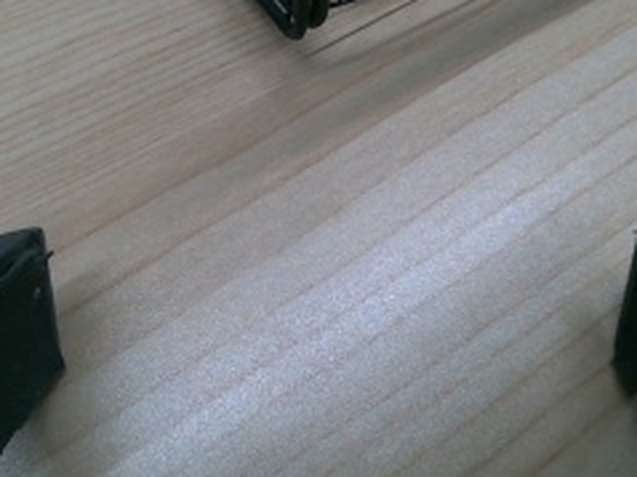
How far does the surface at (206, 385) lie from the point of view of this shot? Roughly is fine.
4 in
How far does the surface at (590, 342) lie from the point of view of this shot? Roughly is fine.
4 in
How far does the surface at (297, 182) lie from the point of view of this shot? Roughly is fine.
4 in
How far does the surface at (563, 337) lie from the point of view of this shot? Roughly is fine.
4 in
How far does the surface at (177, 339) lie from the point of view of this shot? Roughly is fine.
4 in
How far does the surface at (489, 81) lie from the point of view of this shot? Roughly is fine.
5 in
